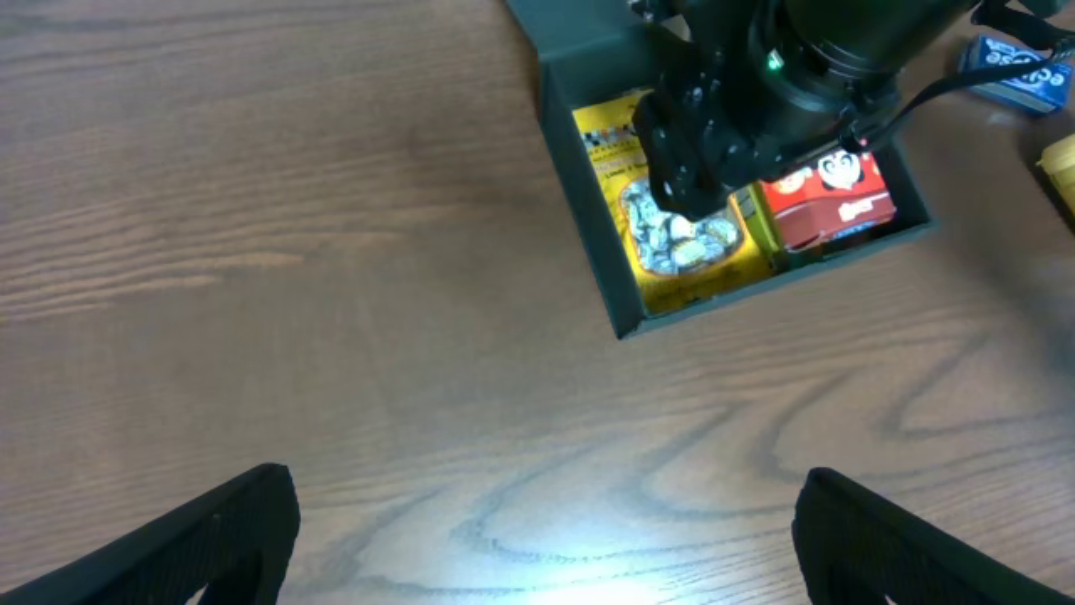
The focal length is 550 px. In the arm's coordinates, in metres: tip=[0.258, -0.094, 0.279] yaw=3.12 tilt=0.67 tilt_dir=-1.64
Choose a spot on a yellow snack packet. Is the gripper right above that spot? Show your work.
Yellow snack packet: at (699, 259)
Going straight down, the gripper lands at: (522, 440)
Offset right in the image ≈ 0.119 m
Offset up in the image ≈ 0.123 m
Image right, in the arm's axes = (cos(yaw), sin(yaw)) = (cos(3.12), sin(3.12)) = (-1.000, 0.022)
Image up, in the arm's axes = (-sin(yaw), cos(yaw)) = (-0.022, -1.000)
Move = offset right × image right + offset up × image up = 0.119 × (-1.000, 0.022) + 0.123 × (-0.022, -1.000) = (-0.122, -0.120) m
Target = tip + move = (0.258, -0.094) + (-0.122, -0.120) = (0.136, -0.214) m
Length of the move = √((-0.122)² + (-0.120)²) = 0.171 m
Lined up (within 0.02 m)? 0.171 ≥ 0.02, so no
